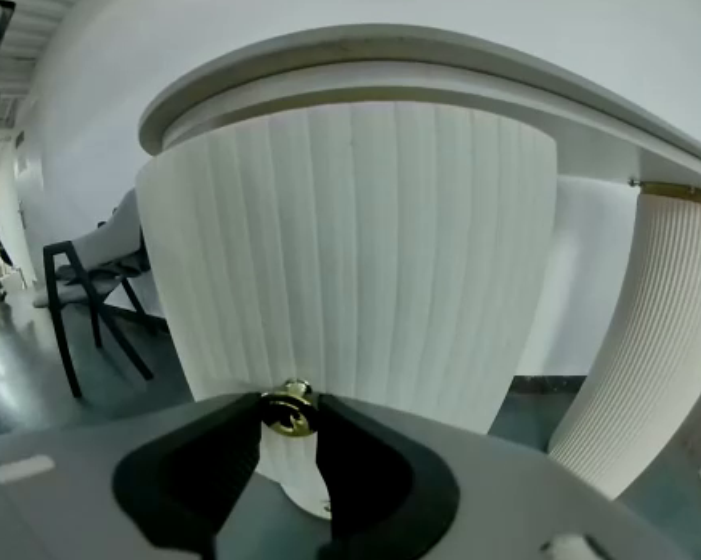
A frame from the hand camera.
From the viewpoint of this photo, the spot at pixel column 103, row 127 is 69 centimeters away.
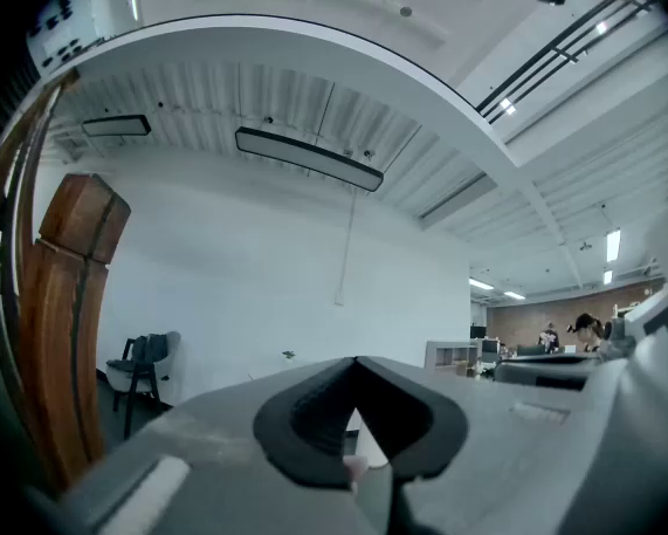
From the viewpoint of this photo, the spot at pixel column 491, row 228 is 186 centimeters away.
